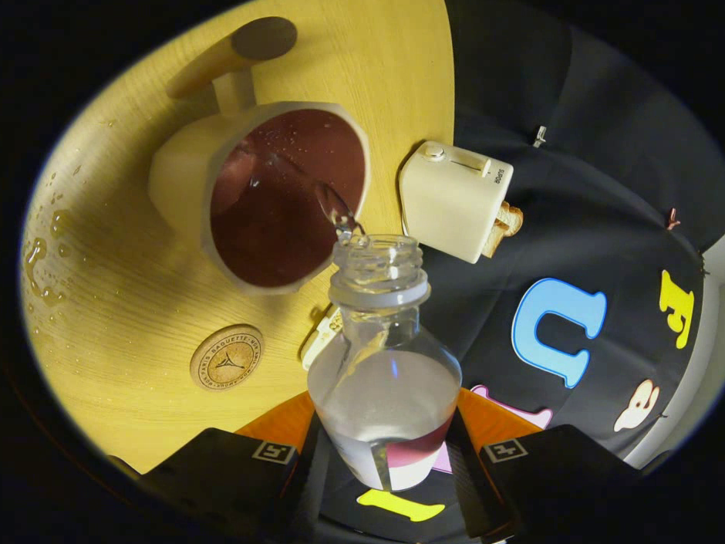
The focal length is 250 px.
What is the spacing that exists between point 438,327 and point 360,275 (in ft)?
1.912

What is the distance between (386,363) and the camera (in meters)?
0.081

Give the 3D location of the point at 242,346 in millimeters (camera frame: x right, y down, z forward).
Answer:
(-127, 86, 232)

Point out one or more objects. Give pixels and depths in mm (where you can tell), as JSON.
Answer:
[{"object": "cup", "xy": [261, 201]}, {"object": "round cork coaster", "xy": [227, 356], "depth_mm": 216}, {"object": "small white tag", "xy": [322, 336], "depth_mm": 360}, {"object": "wooden table", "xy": [123, 301]}, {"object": "small cream toy toaster", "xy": [453, 200], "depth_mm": 325}]

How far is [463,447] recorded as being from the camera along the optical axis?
69 millimetres

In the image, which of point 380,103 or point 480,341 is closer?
point 380,103

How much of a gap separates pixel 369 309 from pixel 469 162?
1.125 ft

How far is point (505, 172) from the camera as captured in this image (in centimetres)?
29.8

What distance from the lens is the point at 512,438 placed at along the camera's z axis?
0.059 metres

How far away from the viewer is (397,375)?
7.9cm

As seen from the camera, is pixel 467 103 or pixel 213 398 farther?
pixel 467 103

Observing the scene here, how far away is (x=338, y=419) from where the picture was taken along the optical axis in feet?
0.260

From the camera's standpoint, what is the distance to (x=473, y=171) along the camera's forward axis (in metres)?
0.308

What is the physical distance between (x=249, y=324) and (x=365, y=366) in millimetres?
197

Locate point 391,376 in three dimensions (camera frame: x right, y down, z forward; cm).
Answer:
(0.9, 4.1, 7.9)

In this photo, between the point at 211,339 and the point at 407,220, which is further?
the point at 407,220

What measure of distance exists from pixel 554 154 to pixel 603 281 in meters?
0.612

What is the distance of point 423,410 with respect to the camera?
7.5cm
